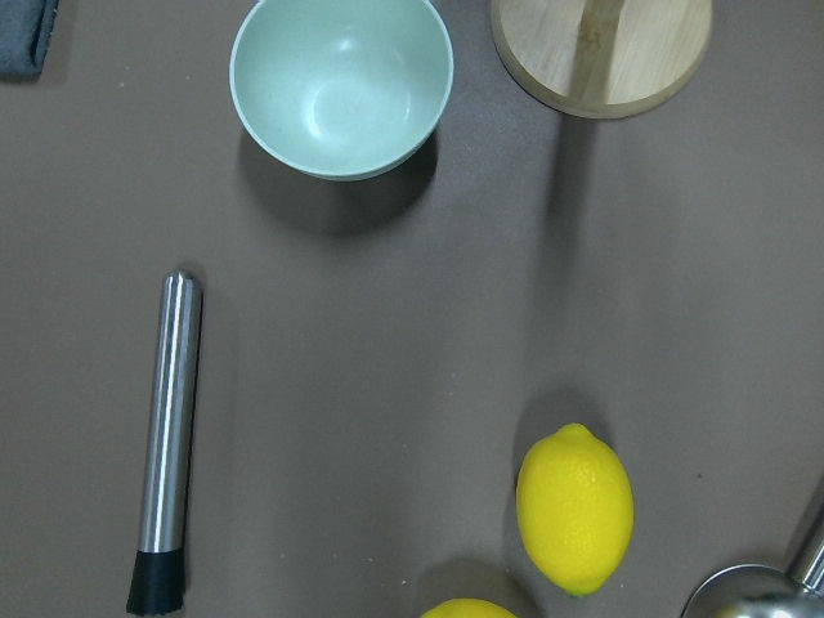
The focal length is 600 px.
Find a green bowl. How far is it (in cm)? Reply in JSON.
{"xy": [341, 83], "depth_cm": 40.5}
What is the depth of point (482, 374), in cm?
38.3
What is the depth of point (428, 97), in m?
0.379
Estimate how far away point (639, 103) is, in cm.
39.6
